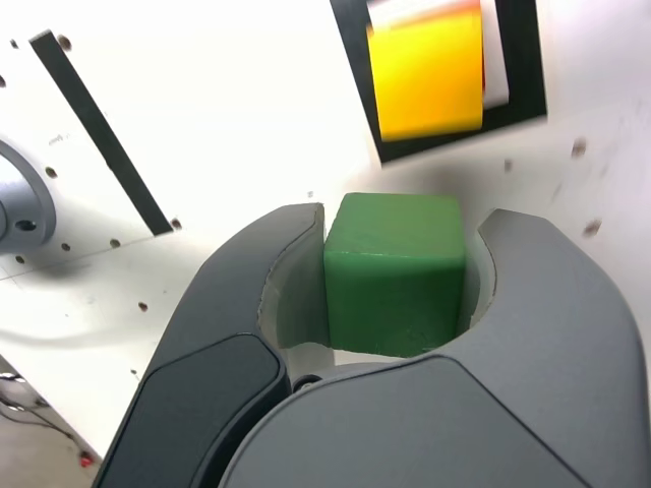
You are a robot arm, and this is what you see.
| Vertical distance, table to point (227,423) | 21.2 cm |
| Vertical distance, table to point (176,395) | 20.8 cm |
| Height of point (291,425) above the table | 21.3 cm |
